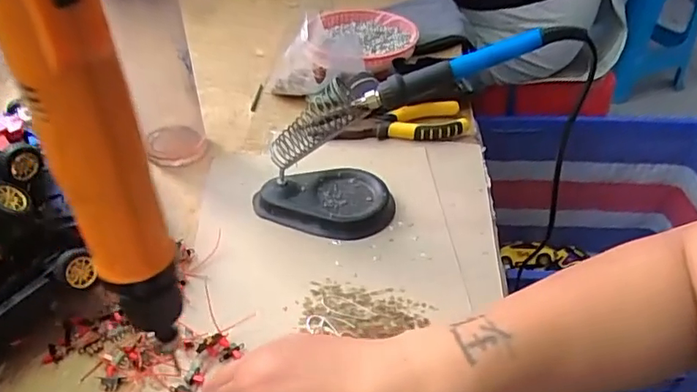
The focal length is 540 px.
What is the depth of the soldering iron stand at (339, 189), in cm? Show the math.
Edges: (335, 76), (335, 240)
Real size ≈ 13.4 cm
Size in pixels = 240 - 76 = 164 px
Depth = focal length * real size / size in pixels = 540 * 13.4 / 164 = 44.1 cm
